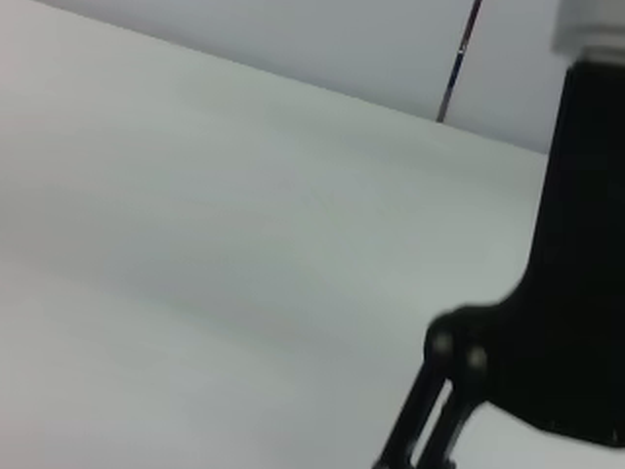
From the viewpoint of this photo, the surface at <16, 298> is 0.501 meters away.
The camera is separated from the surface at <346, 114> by 0.813 meters.
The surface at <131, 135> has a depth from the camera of 0.688 meters.
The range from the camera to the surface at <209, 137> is 0.714 meters.
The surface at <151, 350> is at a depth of 0.489 meters.
